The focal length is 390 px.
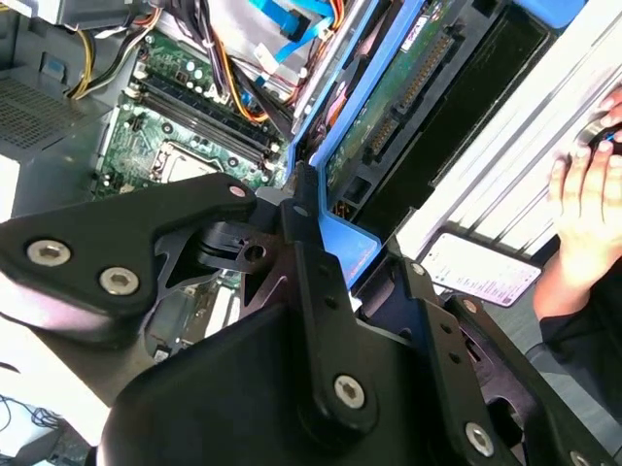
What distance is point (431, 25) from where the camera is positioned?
0.116 meters

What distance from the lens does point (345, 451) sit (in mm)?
63

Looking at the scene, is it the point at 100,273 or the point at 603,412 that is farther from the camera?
the point at 603,412

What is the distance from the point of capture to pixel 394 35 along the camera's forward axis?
0.430 feet

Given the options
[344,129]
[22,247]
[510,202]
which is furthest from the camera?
[510,202]

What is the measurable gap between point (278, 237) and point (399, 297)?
4.1cm

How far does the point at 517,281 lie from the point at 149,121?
0.490 metres

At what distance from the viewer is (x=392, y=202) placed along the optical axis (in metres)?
0.137

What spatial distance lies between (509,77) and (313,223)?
2.87 inches

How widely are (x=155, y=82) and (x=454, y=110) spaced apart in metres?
0.326

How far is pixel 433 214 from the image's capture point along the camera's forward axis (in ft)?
1.533

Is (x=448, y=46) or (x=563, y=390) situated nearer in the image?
(x=448, y=46)

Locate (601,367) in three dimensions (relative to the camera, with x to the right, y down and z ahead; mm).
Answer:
(458, 216, 598)

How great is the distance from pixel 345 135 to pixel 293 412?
0.358ft

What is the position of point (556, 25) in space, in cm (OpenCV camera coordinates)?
(6.8, -5.6, 10.5)

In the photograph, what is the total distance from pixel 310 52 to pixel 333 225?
0.802 ft

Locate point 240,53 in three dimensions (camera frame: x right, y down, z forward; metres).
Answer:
(-0.060, -0.152, 0.331)

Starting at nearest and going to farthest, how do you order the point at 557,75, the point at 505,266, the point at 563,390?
1. the point at 557,75
2. the point at 505,266
3. the point at 563,390

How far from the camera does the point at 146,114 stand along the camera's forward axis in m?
0.391

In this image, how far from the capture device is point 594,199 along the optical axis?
0.398m

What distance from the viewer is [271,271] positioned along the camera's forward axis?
105 mm

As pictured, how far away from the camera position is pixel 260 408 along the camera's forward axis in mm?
63
